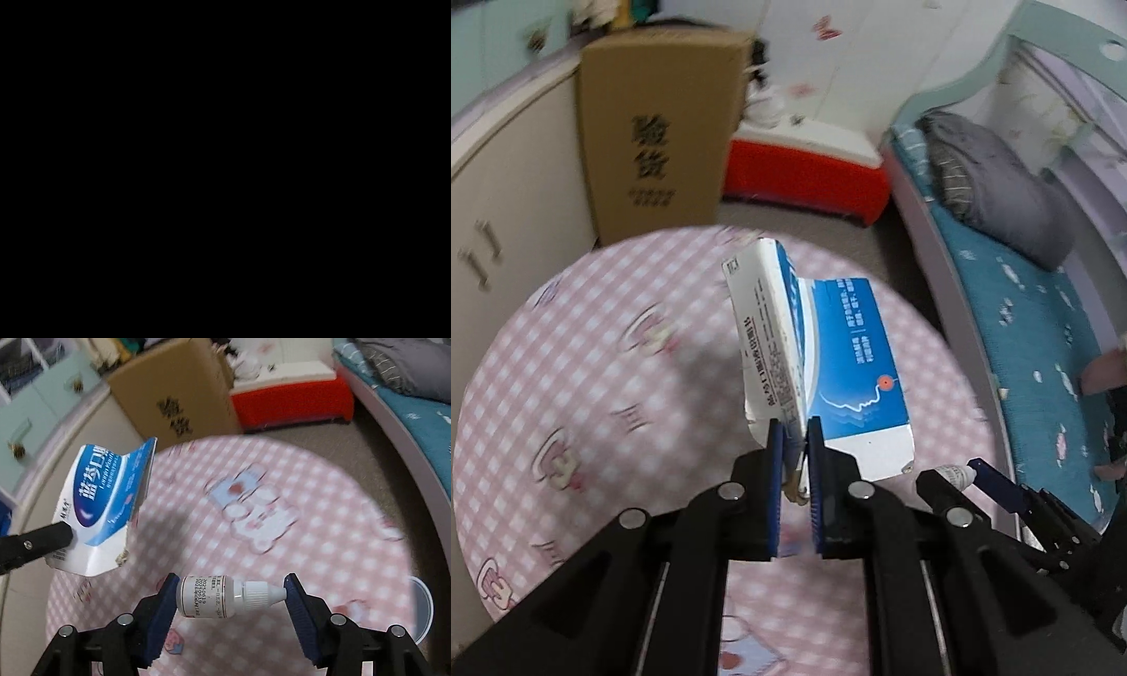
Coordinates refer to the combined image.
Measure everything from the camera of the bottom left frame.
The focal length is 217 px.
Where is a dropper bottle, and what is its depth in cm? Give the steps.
Position in the image: (228, 595)
Opposite edges: (230, 617), (231, 577)
Span in the image = √((231 − 230)² + (617 − 577)²) = 40 px
Actual span ≈ 2.1 cm
Depth = focal length × actual span / span in the image = 217 × 2.1 / 40 = 11.4 cm
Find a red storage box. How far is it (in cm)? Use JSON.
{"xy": [294, 403], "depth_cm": 114.7}
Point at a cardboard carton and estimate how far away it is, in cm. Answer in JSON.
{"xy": [179, 398], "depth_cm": 81.0}
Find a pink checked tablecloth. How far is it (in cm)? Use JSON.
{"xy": [319, 552], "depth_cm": 21.0}
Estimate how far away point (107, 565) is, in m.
0.12
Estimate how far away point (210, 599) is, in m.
0.10
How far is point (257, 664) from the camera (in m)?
0.17
